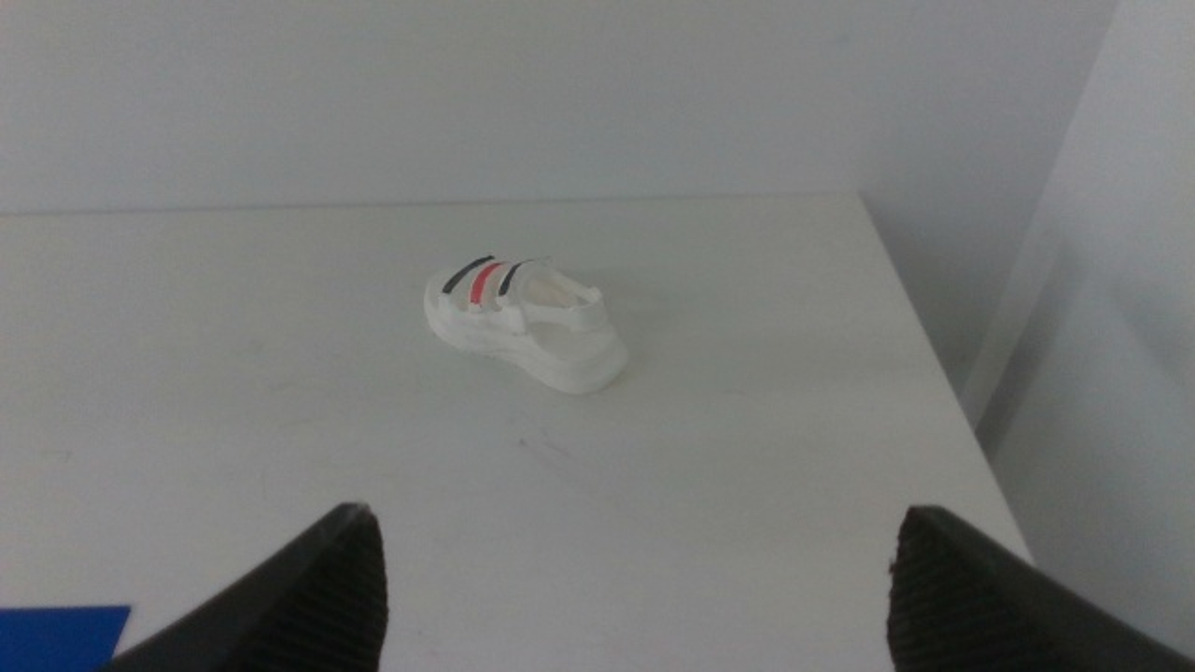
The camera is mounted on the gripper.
> I need the width of the shoe. Use millimeters.
60
> which is deeper the dark-blue mat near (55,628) or the shoe
shoe
